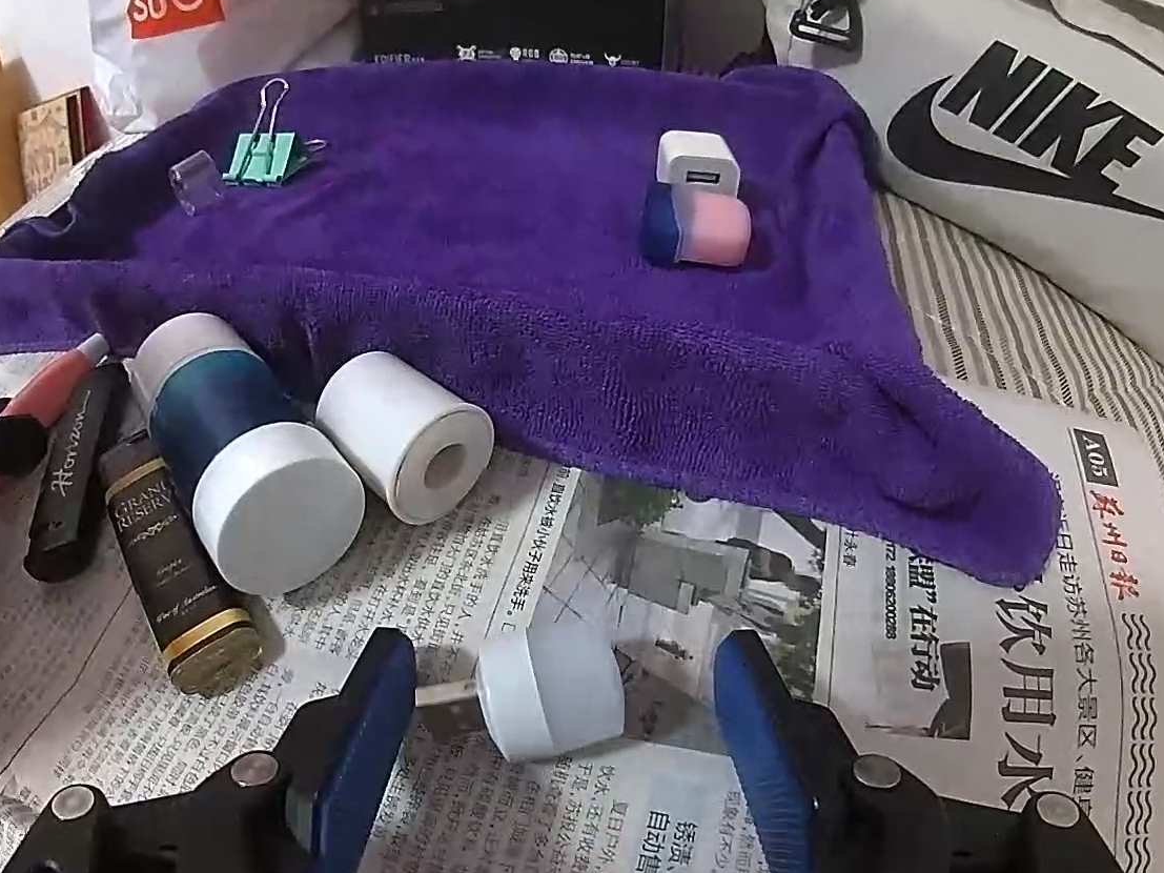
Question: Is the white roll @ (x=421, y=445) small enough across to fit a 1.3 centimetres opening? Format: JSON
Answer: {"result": false}

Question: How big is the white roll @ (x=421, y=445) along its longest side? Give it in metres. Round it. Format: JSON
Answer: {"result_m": 0.04}

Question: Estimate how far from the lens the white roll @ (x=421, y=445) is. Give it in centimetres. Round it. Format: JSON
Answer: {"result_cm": 13}

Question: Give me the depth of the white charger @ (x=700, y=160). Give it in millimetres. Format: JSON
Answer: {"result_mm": 210}

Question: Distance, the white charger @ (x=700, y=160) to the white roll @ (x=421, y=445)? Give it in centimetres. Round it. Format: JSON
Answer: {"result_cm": 16}

